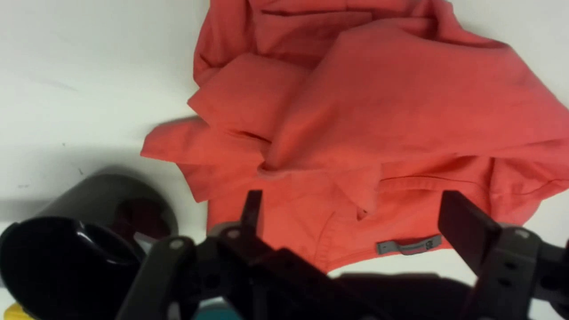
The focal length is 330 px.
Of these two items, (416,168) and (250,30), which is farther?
(416,168)

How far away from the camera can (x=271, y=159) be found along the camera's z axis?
0.774 ft

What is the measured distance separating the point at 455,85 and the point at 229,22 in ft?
0.569

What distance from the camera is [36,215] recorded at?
0.233m

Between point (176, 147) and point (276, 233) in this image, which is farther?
point (276, 233)

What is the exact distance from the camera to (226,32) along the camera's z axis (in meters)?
0.249

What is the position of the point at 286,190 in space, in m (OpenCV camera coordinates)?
(0.000, 0.027, 0.310)

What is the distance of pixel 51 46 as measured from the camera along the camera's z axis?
0.858ft

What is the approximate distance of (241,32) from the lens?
0.253 m

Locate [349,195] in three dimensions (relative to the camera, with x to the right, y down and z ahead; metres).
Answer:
(0.051, 0.028, 0.263)

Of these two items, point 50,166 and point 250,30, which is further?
point 50,166

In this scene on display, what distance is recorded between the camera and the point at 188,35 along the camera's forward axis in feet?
0.859

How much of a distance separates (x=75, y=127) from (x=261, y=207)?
9.10 inches

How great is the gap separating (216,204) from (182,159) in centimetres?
5.9

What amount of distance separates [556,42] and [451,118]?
126 mm

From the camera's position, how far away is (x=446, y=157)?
0.308 metres

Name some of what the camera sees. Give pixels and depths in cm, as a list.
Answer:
- grey label (409, 248): 33.6 cm

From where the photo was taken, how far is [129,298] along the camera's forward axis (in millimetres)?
86
